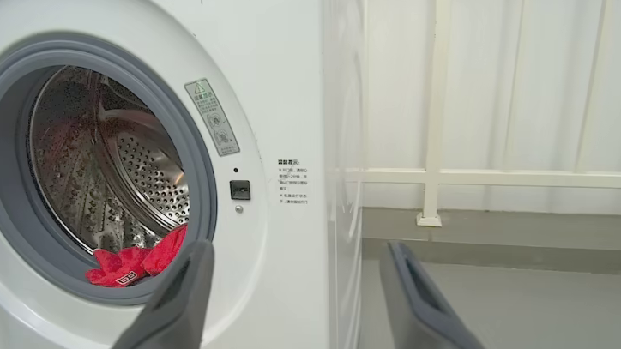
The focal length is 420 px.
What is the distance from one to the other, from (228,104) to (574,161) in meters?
1.214

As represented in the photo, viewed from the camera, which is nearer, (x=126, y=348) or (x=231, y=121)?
(x=126, y=348)

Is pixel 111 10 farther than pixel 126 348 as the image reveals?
Yes

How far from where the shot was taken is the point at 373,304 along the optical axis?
1.030 meters

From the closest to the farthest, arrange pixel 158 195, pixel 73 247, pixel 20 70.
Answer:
pixel 20 70
pixel 73 247
pixel 158 195

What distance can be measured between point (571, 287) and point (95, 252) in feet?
3.746

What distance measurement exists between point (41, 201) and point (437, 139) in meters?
1.035

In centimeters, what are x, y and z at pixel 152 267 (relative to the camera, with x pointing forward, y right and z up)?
(54.7, -21.5, -12.4)

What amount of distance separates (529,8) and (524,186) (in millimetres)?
493

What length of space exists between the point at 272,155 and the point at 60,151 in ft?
1.812

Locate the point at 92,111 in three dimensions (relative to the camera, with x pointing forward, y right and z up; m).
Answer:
(0.860, -0.454, 0.131)

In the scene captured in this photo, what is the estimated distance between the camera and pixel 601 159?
1.279 meters

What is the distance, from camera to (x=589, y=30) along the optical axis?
3.940ft

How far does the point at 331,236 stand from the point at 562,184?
3.587 ft

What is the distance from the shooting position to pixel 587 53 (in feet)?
3.986

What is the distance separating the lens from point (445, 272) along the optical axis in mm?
1224

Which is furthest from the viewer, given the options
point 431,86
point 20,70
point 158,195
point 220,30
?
point 431,86

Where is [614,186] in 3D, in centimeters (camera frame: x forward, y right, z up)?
(125.5, 87.2, -3.6)

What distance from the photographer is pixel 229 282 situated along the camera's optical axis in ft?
1.613

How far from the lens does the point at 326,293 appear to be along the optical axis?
45.2cm

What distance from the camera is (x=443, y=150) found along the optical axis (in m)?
1.346

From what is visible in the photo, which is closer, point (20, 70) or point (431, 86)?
point (20, 70)

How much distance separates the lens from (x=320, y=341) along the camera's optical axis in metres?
0.468
